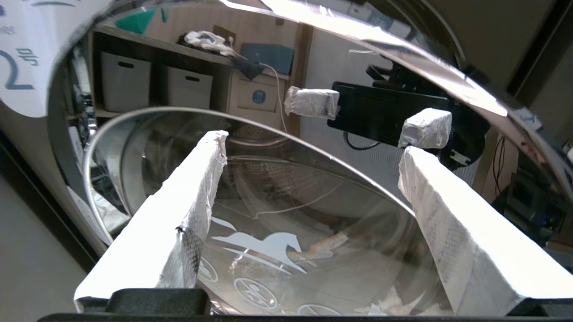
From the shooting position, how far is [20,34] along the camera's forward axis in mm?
253

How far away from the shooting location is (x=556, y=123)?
1.445 ft

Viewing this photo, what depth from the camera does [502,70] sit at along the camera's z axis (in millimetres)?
393

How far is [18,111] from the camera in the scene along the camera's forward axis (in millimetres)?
294

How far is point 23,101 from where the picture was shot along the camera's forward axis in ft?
0.95

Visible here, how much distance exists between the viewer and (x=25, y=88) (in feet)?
0.93

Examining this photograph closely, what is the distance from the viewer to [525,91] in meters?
0.42

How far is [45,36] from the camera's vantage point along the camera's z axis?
0.26 meters
